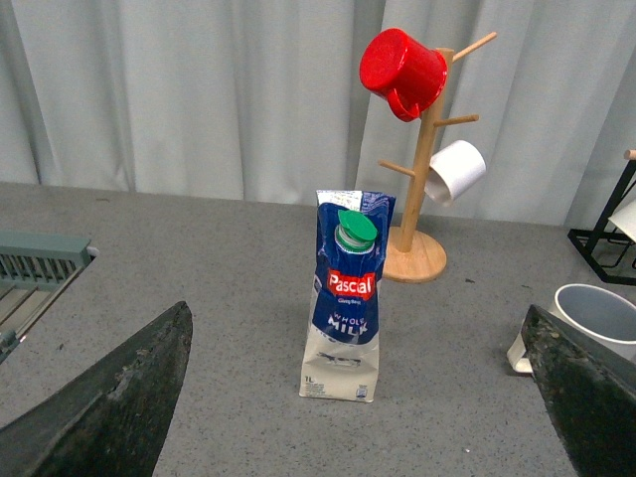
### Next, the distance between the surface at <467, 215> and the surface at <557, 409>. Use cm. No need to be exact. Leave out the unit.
68

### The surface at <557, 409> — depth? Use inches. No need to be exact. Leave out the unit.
3

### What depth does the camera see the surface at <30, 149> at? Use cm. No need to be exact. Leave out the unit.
72

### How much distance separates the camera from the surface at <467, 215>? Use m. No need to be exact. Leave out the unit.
0.72

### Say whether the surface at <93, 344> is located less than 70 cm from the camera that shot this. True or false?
True

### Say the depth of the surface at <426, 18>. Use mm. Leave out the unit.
553

